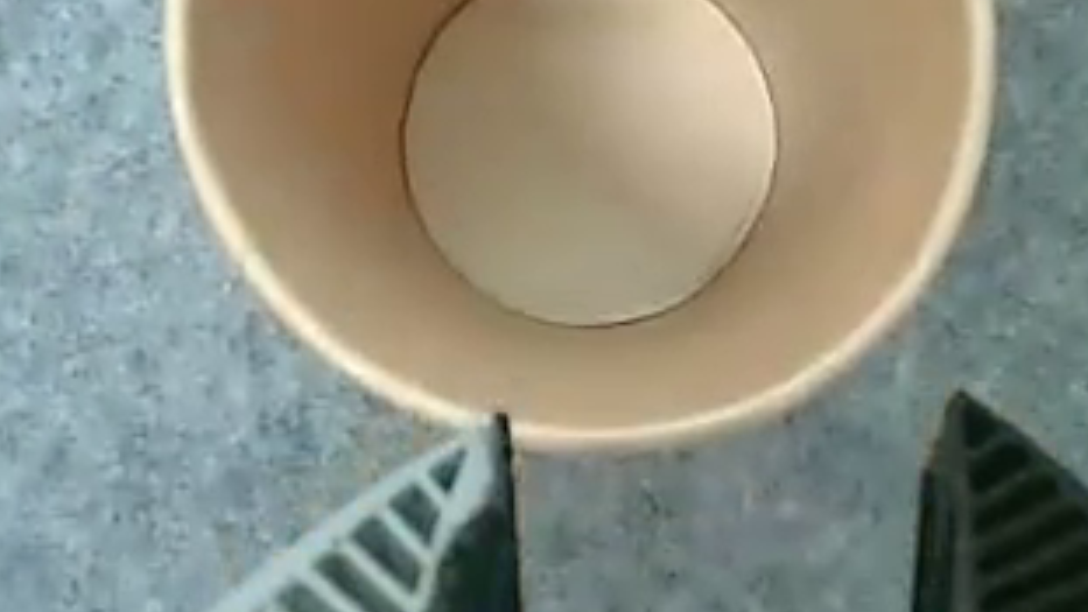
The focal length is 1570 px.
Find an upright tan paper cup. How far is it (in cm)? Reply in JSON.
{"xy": [582, 29], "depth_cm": 22.4}
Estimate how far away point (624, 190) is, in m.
0.224
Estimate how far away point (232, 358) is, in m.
0.223
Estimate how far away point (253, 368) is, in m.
0.223
